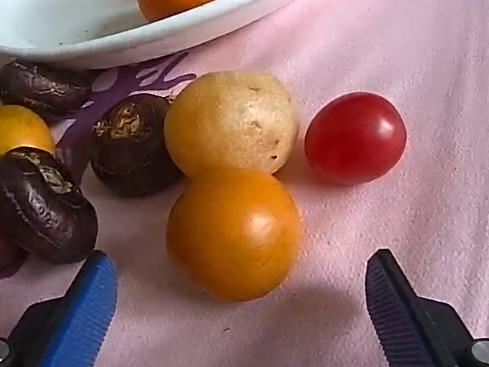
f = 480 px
**Is the red tomato at (355, 138) positioned on the right or on the left of the pale yellow fruit at (233, 125), as seen in the image?
a. right b. left**
a

**Would a finger opening of 0.01 m be wide enough for the red tomato at (355, 138)?
a. No b. Yes**
a

**Someone wants to drag the red tomato at (355, 138) to the large orange at (233, 233). Do they drag it right or left in the picture?
a. left b. right**
a

